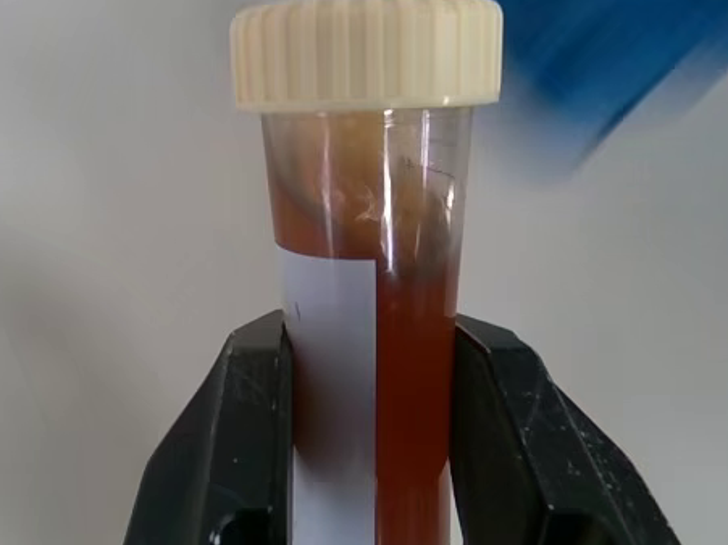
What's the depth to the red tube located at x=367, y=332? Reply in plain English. The camera is separated from the red tube located at x=367, y=332 by 7.8 cm.
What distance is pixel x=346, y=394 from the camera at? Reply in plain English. The estimated depth of pixel x=346, y=394 from the camera is 8.1 cm.
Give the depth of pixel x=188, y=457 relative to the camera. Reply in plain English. The depth of pixel x=188, y=457 is 6.4 cm.
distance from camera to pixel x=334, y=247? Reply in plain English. The depth of pixel x=334, y=247 is 7.7 cm.
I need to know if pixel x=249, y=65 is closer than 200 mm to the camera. yes
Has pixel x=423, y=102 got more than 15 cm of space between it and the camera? no
